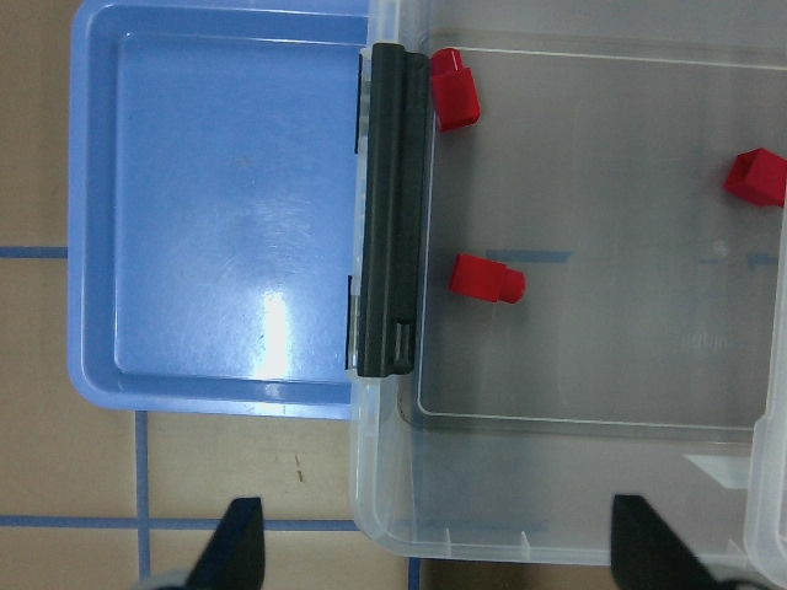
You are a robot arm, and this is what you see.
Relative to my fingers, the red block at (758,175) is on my right.
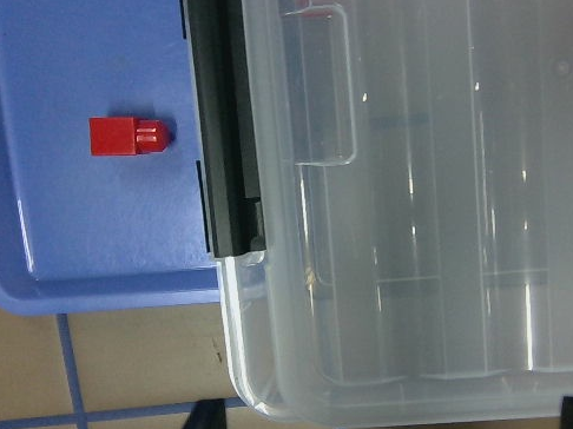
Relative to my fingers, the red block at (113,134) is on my left.
